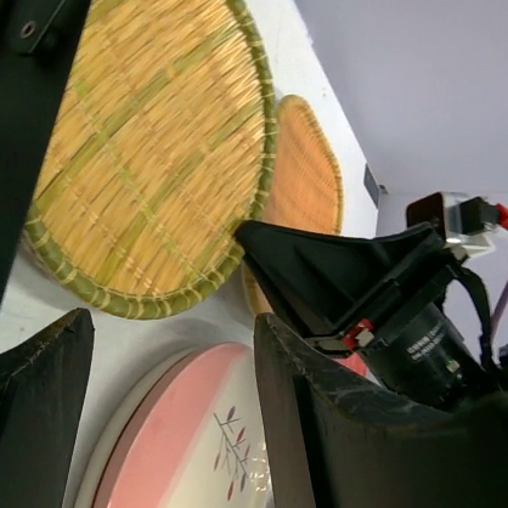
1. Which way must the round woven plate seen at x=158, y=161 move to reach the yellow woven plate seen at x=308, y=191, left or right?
right
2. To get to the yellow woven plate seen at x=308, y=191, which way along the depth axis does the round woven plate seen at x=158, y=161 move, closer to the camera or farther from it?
farther
